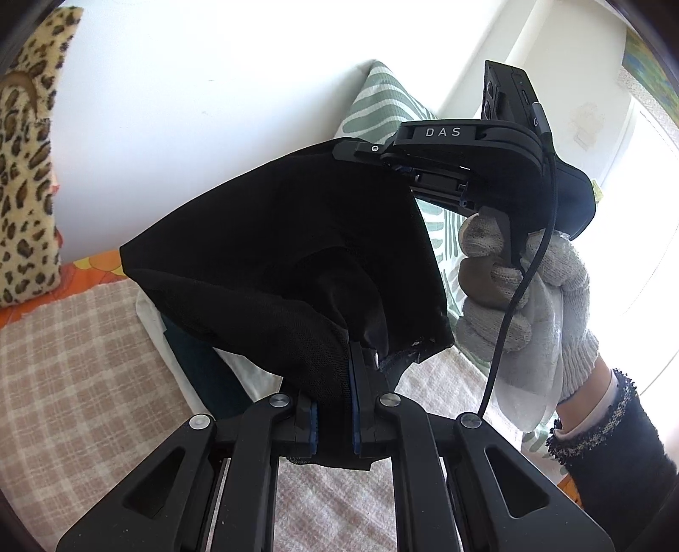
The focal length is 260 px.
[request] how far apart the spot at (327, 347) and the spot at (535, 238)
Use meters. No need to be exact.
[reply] 0.13 m
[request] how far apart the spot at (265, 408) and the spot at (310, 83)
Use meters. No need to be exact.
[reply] 0.52 m
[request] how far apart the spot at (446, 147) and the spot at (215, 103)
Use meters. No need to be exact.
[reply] 0.37 m
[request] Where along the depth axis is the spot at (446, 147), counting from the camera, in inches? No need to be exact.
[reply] 5 in
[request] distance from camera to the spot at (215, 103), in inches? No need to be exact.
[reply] 12 in
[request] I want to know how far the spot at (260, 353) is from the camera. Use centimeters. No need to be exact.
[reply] 10 cm
